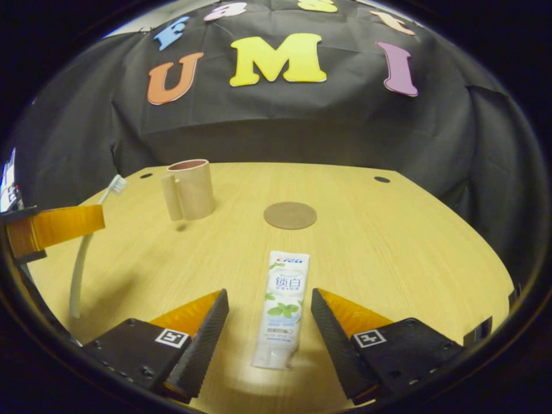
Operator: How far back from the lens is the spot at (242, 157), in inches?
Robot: about 26.3in
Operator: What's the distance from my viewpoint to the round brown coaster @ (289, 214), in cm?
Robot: about 32.4cm
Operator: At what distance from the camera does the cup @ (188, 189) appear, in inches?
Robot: about 10.9in
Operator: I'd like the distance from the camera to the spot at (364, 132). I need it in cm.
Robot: about 54.1cm
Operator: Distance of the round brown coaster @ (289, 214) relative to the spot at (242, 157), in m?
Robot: about 0.438m
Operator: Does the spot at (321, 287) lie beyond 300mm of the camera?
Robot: no
